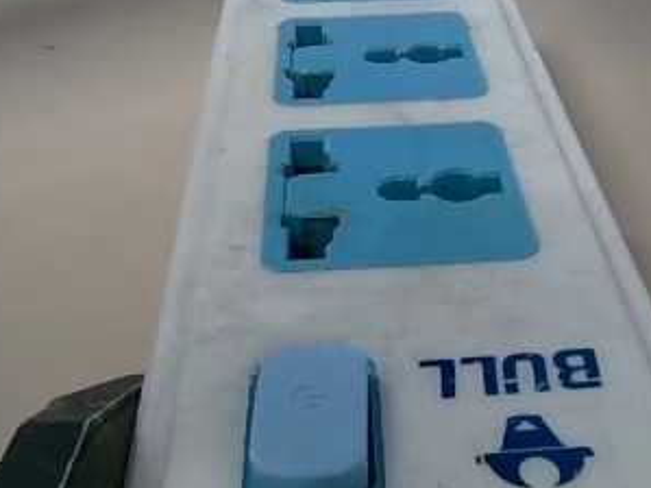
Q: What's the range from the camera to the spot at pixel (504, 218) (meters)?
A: 0.099
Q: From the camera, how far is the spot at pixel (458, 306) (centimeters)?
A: 8.7
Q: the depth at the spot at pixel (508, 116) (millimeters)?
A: 121
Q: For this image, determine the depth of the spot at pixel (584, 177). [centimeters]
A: 10.9
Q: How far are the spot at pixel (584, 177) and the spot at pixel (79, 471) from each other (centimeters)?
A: 7.1
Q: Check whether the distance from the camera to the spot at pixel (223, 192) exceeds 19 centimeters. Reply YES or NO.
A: NO
